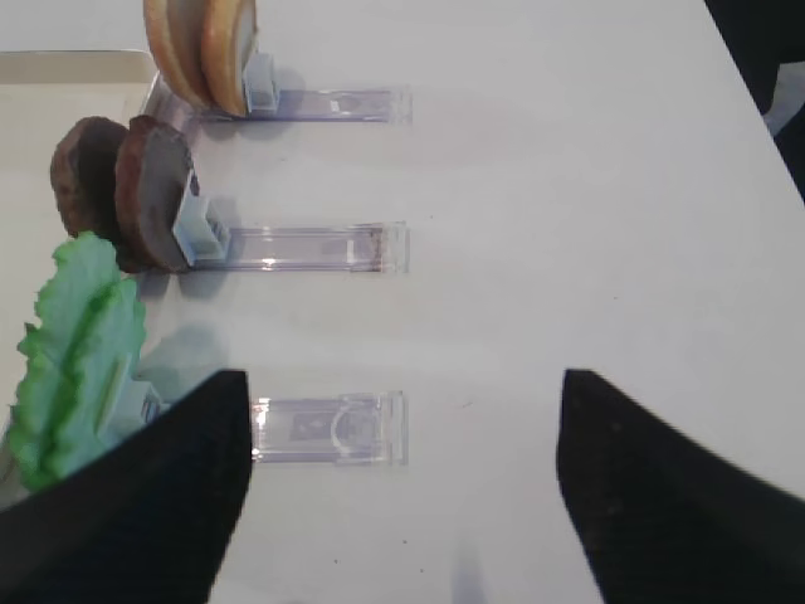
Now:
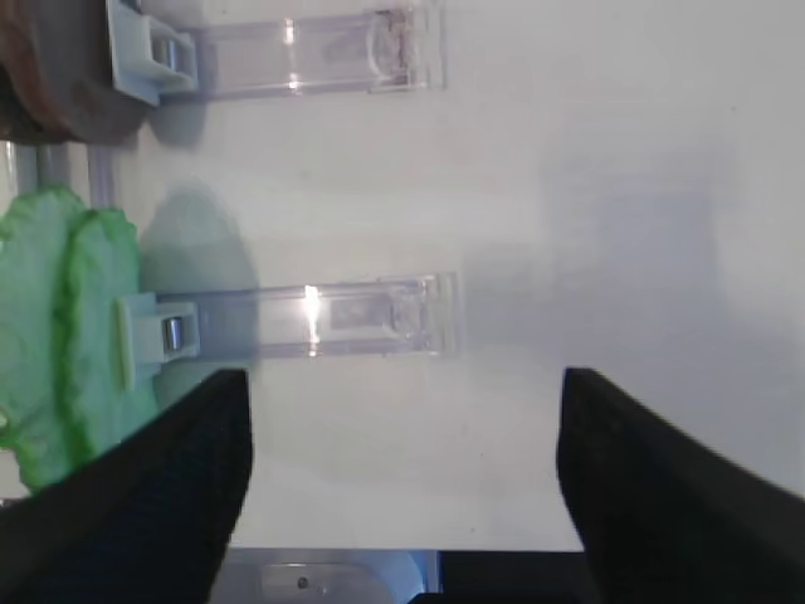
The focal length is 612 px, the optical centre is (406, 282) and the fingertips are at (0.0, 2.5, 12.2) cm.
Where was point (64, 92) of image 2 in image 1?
[146, 206]
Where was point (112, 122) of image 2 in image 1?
[164, 249]
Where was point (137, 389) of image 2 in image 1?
[106, 437]
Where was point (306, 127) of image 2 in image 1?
[300, 290]
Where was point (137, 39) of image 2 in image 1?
[198, 205]
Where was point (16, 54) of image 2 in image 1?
[128, 171]
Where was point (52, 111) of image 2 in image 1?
[135, 210]
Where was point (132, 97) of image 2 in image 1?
[179, 246]
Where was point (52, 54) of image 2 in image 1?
[148, 181]
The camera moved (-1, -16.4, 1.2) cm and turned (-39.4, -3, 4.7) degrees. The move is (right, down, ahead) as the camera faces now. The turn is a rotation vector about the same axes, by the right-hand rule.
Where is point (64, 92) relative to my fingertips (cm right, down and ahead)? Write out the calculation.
In image 1: (146, 206)
Lens distortion: small
With the camera's turn undone = (146, 206) rotated by (39.4, 3, -4.7) degrees = (57, -314)
Disparity in y = -314 − 92 = -406 px
Pixels from centre = -314 − 282 = -596 px
Depth = (focal length × move down − pixels from centre × move ahead) ÷ disparity = (612 × (-16.4) − (-596) × 1.2) ÷ (-406) = (-10036.8 − (-715.2)) ÷ (-406) = -9321.6 ÷ (-406) = 23.0 cm
Right of the camera ≈ -12.7 cm
Down from the camera ≈ -7.0 cm
Offset = (right, down, depth) − fingertips = (-12.7, -7.0, 23.0) − (0.0, 2.5, 12.2) = (-12.7, -9.5, 10.8) cm
Between the fingers? no
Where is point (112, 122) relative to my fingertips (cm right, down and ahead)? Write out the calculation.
In image 1: (164, 249)
Lens distortion: small
With the camera's turn undone = (164, 249) rotated by (39.4, 3, -4.7) degrees = (105, -240)
Disparity in y = -240 − 122 = -362 px
Pixels from centre = -240 − 282 = -522 px
Depth = (focal length × move down − pixels from centre × move ahead) ÷ disparity = (612 × (-16.4) − (-522) × 1.2) ÷ (-362) = (-10036.8 − (-626.4)) ÷ (-362) = -9410.4 ÷ (-362) = 26.0 cm
Right of the camera ≈ -12.3 cm
Down from the camera ≈ -6.7 cm
Offset = (right, down, depth) − fingertips = (-12.3, -6.7, 26.0) − (0.0, 2.5, 12.2) = (-12.3, -9.2, 13.8) cm
Between the fingers? no
